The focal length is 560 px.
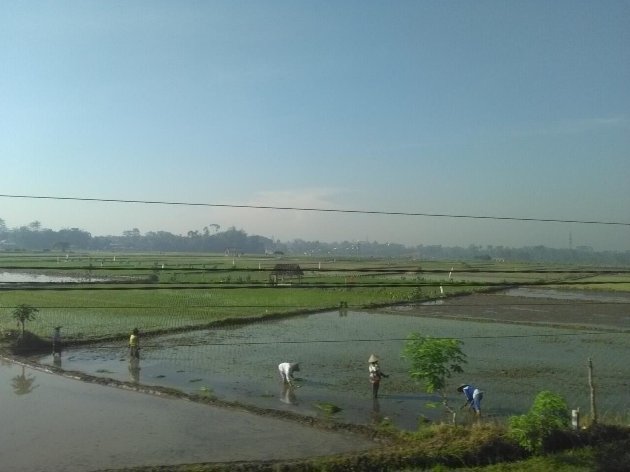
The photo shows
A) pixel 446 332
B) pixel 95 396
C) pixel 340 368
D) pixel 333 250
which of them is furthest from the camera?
pixel 333 250

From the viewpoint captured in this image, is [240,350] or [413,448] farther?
[240,350]

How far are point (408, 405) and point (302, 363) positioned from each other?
466cm

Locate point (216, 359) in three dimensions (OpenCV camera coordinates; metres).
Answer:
(-2.85, 3.59, 16.22)

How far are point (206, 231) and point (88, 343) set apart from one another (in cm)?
2040

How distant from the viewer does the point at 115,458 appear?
876cm

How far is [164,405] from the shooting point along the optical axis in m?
11.7

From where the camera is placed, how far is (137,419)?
10.7 m

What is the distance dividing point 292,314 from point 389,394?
12928 mm

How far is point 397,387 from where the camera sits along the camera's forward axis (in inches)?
514

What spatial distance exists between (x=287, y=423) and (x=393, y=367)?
5.20m

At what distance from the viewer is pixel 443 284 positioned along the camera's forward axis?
10.1 meters

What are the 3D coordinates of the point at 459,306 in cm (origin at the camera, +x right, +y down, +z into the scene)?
(762, 370, 2948)

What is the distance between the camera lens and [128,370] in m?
15.0

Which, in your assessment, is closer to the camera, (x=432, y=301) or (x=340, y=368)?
(x=340, y=368)

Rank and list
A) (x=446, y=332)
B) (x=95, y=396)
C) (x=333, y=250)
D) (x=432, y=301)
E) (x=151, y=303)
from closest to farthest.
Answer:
(x=95, y=396), (x=446, y=332), (x=151, y=303), (x=432, y=301), (x=333, y=250)

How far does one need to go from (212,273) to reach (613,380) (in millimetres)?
34316

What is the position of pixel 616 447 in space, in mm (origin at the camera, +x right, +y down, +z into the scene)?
(4583, 3209, 8483)

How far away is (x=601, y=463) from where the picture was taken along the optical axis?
25.7ft

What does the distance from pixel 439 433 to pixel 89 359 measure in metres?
11.5

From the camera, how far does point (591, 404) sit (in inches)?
401

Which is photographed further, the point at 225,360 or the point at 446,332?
the point at 446,332

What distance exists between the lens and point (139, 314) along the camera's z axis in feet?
78.7
